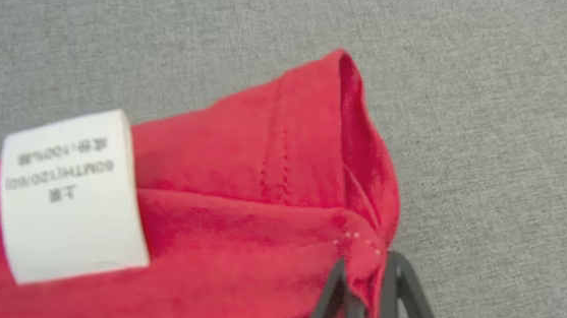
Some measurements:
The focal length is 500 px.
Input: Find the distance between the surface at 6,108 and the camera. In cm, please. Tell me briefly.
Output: The depth is 19.7 cm.
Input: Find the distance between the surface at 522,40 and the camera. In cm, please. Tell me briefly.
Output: The depth is 20.7 cm.
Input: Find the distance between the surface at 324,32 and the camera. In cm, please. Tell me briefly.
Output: The depth is 21.3 cm.
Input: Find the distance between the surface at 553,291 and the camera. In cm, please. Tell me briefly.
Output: The depth is 14.3 cm.
